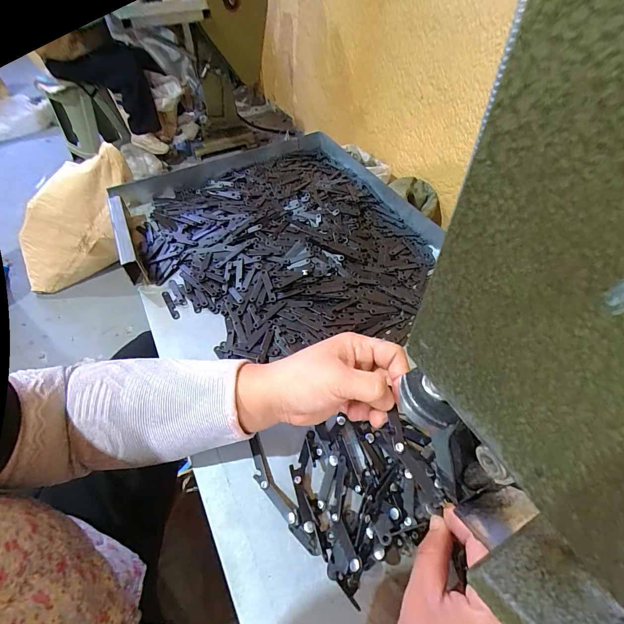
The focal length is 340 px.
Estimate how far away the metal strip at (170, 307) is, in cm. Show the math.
Edge pixels: (164, 291), (177, 319)
True size ≈ 4.0 cm
Size in the image = √((177 - 164)² + (319 - 291)²) = 31 px
Depth = focal length × true size / size in the image = 340 × 4.0 / 31 = 43.9 cm
